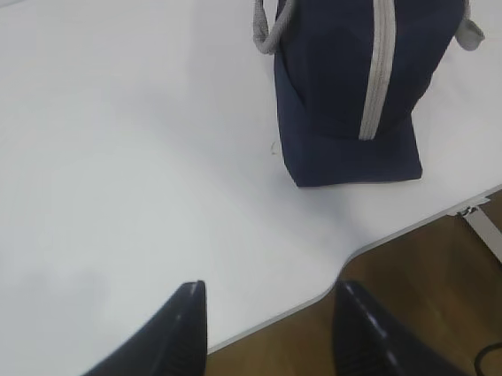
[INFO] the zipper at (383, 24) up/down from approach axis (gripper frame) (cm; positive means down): -8
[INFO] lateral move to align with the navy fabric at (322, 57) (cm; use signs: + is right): +4
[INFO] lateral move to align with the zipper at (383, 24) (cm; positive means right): +9
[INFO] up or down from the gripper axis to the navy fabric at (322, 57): up
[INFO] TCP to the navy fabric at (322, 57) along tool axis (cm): 27
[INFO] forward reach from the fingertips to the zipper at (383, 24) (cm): 26
